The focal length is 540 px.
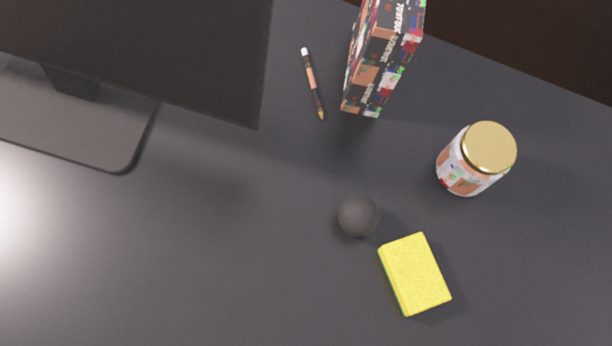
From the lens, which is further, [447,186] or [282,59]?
[282,59]

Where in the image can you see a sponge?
(413,274)

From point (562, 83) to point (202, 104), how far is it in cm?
102.8

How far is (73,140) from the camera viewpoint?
0.74m

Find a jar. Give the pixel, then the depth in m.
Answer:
[476,158], 0.710 m

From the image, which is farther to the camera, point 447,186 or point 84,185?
point 447,186

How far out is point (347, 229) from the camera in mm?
722

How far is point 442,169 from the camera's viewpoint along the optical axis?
0.78 metres

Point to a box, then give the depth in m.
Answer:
(380,52), 0.667 m

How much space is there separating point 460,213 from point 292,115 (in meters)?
0.29

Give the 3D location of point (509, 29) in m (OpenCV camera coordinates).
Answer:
(0.466, -0.329, 1.235)

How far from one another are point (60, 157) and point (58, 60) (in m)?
0.15

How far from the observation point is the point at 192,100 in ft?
2.12

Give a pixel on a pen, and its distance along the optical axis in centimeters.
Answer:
(312, 83), 82.2 centimeters

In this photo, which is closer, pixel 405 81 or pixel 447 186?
pixel 447 186

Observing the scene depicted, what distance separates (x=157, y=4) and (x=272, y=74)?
1.153 ft

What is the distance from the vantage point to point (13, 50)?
2.156 ft

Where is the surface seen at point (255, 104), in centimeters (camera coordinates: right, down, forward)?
(-5.7, -7.8, 61.3)

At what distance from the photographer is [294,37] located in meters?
0.86

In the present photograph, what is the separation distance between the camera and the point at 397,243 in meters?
0.73

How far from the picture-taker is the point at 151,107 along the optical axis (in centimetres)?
77.3
